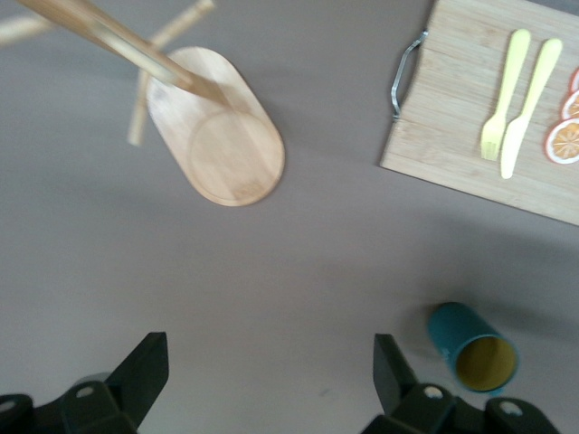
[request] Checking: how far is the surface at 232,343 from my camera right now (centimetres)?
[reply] About 53.6 cm
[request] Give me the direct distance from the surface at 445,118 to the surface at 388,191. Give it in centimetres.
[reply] About 11.7 cm
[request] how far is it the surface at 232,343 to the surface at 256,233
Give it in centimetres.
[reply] About 17.7 cm
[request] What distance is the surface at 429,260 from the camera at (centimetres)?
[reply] About 50.5 cm
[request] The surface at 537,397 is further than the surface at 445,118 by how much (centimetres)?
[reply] About 9.5 cm
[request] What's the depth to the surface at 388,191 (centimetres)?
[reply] About 48.6 cm
